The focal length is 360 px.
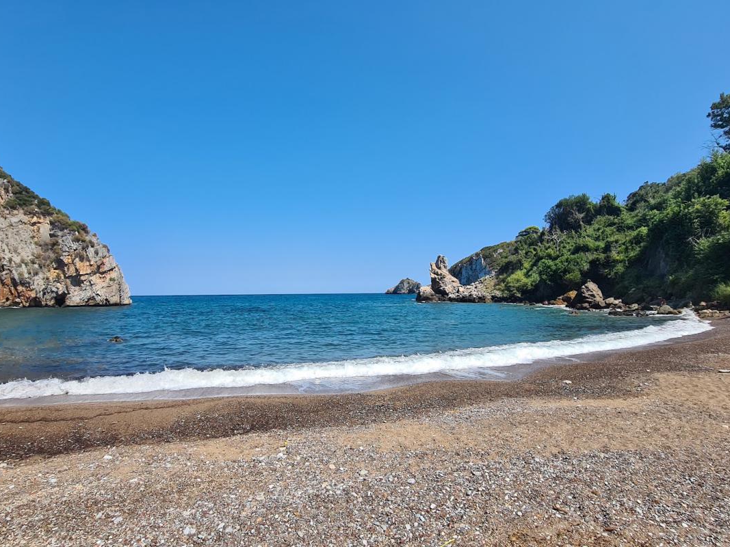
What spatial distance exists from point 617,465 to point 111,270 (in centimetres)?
8449

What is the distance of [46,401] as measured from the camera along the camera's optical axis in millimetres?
10515

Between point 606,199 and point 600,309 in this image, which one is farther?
point 606,199

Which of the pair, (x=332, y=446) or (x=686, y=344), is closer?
(x=332, y=446)

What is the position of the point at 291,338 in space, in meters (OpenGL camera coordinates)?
(-4.92, -4.35, -23.83)

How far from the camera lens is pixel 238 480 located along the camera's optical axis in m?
5.54

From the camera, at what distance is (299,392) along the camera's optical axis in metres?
11.7

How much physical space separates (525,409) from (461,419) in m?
1.80

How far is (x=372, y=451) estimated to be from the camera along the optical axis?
6.55 metres

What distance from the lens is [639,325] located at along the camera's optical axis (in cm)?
2726

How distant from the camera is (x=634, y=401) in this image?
923 centimetres

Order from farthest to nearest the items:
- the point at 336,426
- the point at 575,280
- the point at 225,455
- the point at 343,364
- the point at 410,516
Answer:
the point at 575,280 > the point at 343,364 > the point at 336,426 > the point at 225,455 > the point at 410,516

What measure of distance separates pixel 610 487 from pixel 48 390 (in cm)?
1516

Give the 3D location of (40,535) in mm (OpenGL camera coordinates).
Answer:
(-3881, -3132, -4250)

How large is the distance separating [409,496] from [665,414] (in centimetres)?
679

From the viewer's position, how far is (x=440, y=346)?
20078mm

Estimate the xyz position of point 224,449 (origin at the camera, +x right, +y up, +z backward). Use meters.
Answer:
(-2.72, -3.39, -6.89)

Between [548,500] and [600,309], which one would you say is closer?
[548,500]

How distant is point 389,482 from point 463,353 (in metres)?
12.9

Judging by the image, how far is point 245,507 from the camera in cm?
478

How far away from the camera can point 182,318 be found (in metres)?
41.0

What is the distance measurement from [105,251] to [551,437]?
8318 cm

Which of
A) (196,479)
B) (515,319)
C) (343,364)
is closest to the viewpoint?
(196,479)
